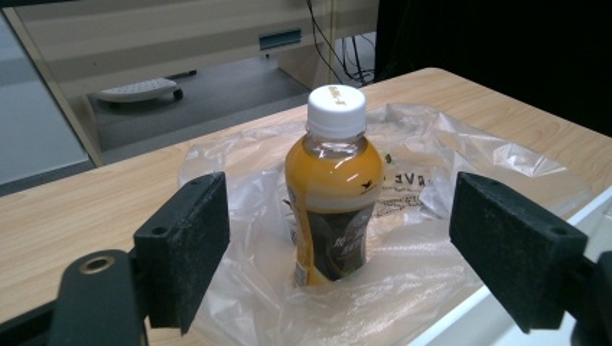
Is the white cap at 337,101 narrow enough to fit between the fingers when they open to 1.5 cm?
no

with the bottle as reference, is the plastic bag at 374,307 up or down in the image
down

can you tell me if the white cap at 337,101 is down or up from the plastic bag at 374,307 in the picture?
up

